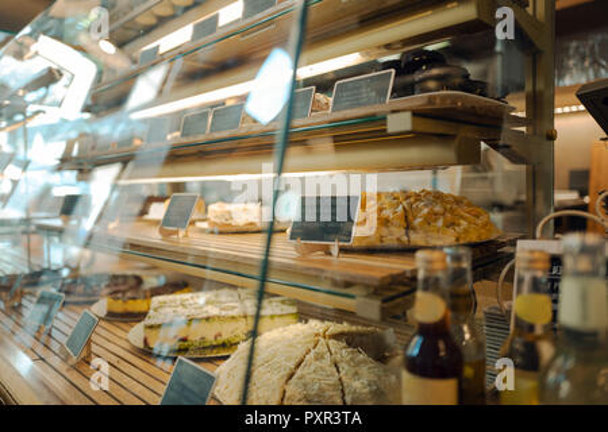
Input: From the image, estimate how long the white frosted cake at pixel (x=211, y=320) really is. Report lengths in inches. A rough figure will do.
Output: 11 inches
Input: The baked cake at pixel (x=312, y=367): how long? Report lengths in inches. A rough figure will do.
Output: 10 inches
Input: Estimate the distance that separates the bottle with white label at pixel (x=431, y=339) and the glass bottle at pixel (x=466, y=326). Report lengths in inches. A rough figure will do.
Output: 4 inches
Input: Which lies at a shorter distance from the camera: the baked cake at pixel (x=312, y=367) or the white frosted cake at pixel (x=211, y=320)?
Output: the baked cake
